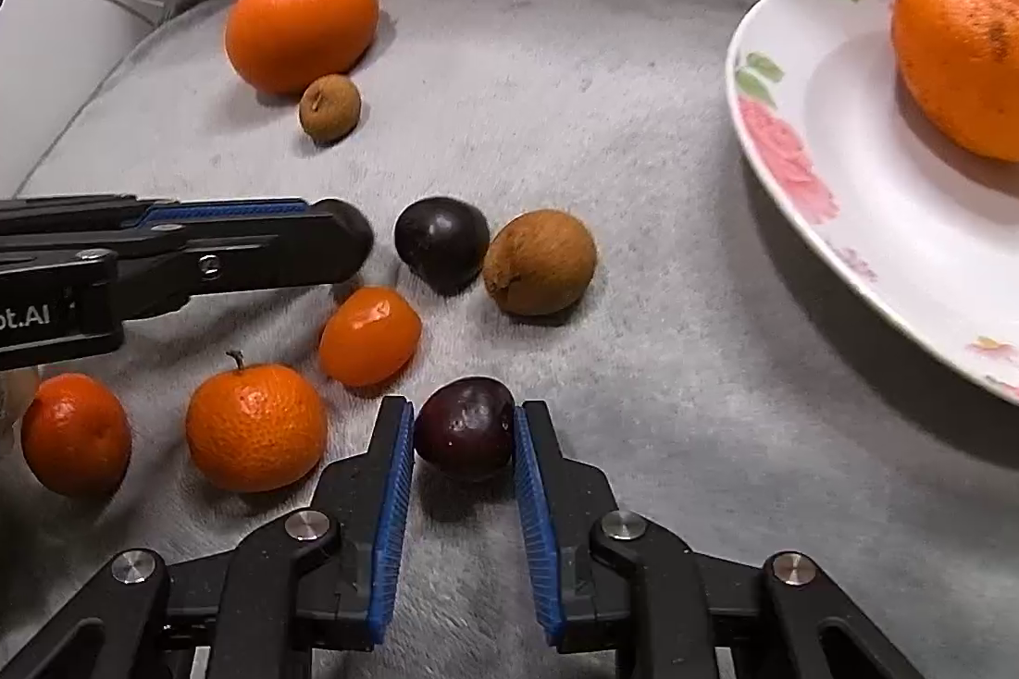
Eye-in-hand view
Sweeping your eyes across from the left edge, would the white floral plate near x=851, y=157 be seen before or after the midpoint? After
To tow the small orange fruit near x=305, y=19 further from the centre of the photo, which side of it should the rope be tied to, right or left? Left
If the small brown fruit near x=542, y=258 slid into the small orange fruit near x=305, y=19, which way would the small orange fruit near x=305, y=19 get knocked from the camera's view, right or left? Left
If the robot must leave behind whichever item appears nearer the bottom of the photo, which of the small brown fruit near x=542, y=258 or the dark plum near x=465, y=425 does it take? The small brown fruit
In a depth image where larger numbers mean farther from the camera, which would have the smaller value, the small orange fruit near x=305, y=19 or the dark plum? The dark plum
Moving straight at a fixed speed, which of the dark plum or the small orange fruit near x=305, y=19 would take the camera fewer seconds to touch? The dark plum
